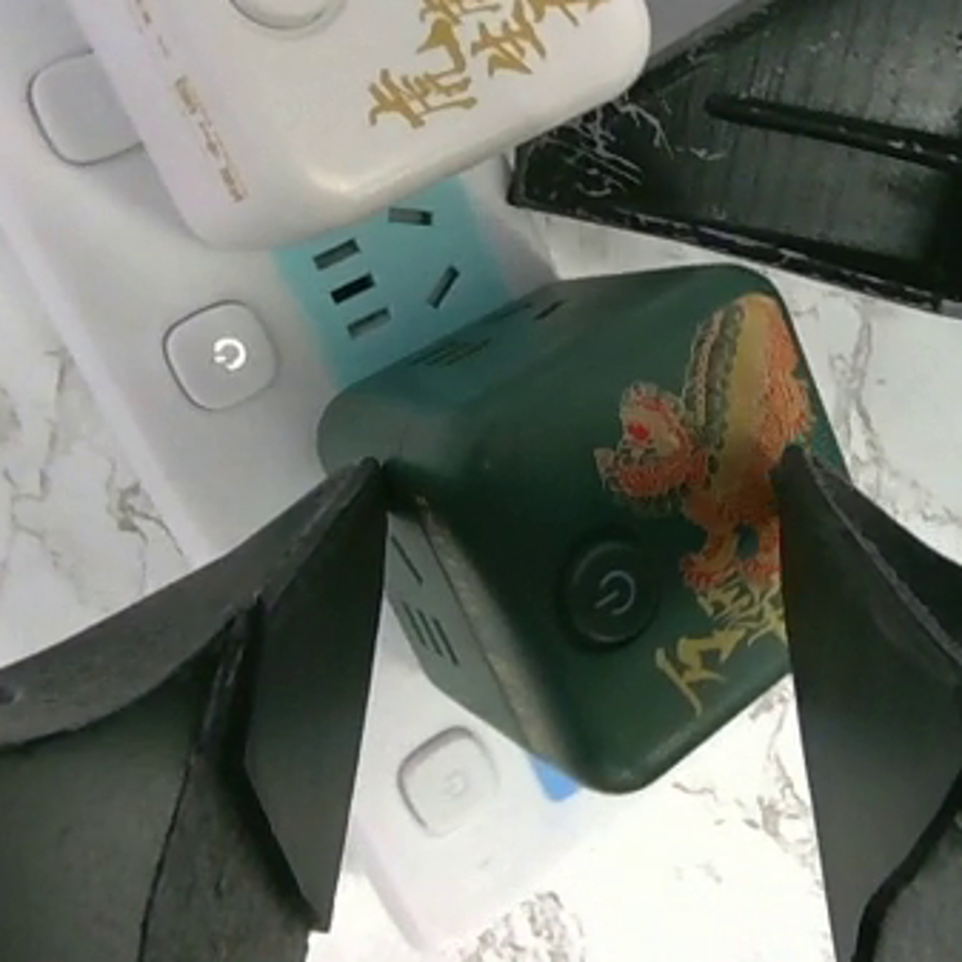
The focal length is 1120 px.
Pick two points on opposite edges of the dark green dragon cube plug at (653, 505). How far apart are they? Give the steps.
Actual span ≈ 7.1 cm
Edge pixels: (405, 630), (827, 419)
Span in the image = √((827 − 405)² + (630 − 419)²) = 472 px
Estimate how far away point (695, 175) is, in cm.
18.4
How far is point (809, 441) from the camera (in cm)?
15.3
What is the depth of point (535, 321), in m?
0.17
